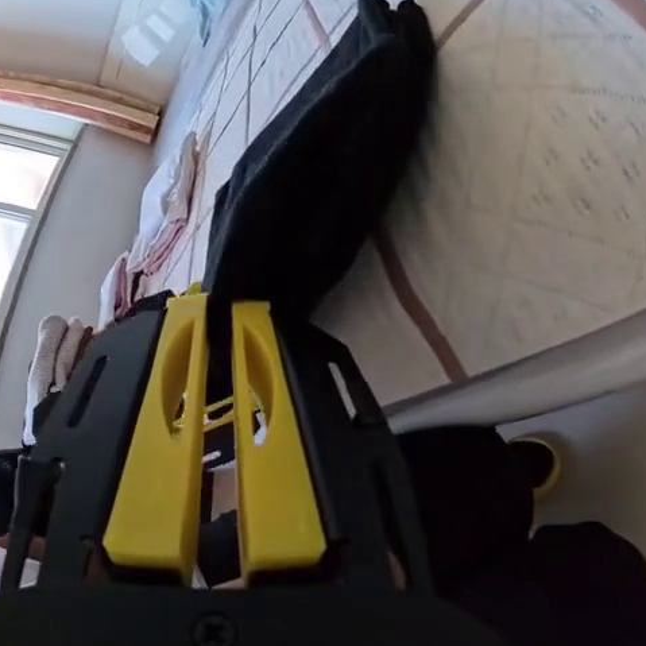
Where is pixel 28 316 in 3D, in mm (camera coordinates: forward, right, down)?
(1488, -1437, -59)

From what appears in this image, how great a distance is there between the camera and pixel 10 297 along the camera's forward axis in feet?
4.72

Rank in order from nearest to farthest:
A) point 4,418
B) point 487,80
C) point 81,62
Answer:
point 487,80 → point 4,418 → point 81,62

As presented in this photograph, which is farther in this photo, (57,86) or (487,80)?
(57,86)

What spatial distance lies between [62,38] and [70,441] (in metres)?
2.63

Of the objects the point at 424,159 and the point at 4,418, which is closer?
the point at 424,159

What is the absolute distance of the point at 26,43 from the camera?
1.42 metres

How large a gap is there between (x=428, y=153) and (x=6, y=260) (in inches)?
86.51

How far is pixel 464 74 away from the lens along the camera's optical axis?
18.4 cm

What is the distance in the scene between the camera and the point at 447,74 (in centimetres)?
19.6

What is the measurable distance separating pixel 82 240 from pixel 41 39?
4.315 feet

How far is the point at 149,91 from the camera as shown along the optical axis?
202.7 centimetres

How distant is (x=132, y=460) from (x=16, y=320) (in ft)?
6.56

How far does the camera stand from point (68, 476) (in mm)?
57

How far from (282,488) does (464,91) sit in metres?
0.22

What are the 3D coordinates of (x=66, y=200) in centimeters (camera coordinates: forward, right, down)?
(179.4, -144.1, -75.7)

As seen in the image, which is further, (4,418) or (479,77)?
(4,418)

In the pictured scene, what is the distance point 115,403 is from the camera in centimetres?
7.4

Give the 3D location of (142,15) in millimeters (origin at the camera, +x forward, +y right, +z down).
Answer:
(1561, -872, -1764)

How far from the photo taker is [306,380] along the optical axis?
0.09 m

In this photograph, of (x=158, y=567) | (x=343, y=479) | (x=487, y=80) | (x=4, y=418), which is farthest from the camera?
(x=4, y=418)

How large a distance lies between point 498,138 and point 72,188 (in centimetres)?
238.4

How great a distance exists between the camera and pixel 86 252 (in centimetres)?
176.6
